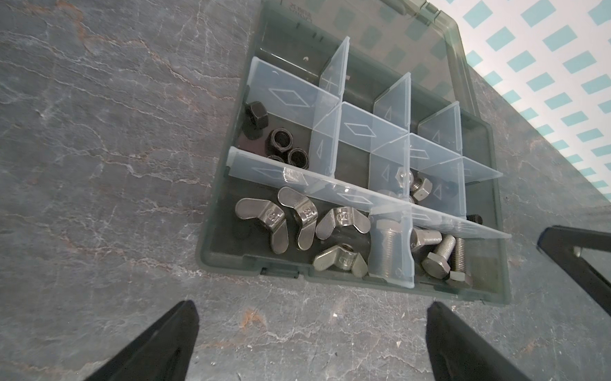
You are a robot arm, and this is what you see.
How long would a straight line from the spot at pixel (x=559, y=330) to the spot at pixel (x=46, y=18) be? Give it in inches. 26.4 in
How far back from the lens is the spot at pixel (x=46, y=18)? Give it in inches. 6.5 in
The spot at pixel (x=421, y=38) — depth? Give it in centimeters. 34.9 cm
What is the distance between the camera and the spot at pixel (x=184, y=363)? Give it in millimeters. 96 mm
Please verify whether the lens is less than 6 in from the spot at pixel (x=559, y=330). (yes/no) no
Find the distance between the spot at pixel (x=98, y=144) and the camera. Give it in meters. 0.164 m
